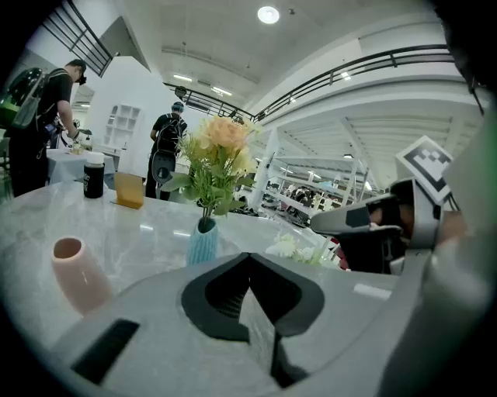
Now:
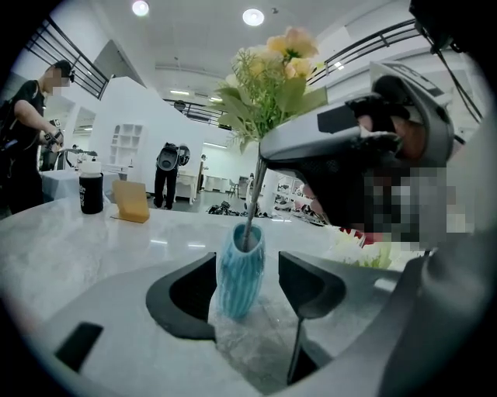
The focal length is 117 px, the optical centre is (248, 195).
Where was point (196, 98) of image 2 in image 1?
[198, 85]
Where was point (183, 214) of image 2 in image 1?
[173, 204]
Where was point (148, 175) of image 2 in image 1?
[141, 159]
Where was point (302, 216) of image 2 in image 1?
[286, 216]
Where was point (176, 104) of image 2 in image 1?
[177, 90]
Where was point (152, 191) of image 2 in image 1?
[144, 176]
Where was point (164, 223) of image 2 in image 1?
[155, 211]
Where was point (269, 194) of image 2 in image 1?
[258, 191]
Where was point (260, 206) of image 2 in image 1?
[248, 202]
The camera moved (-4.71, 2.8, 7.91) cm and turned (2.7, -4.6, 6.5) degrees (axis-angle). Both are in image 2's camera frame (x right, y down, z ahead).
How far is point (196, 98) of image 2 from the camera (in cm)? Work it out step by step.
Match in image 1: (198, 85)
Lens distortion: too large to triangulate
Depth ≈ 575.8 cm
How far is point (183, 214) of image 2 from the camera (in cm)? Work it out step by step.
Match in image 1: (173, 204)
Lens distortion: too large to triangulate
Depth ≈ 41.3 cm
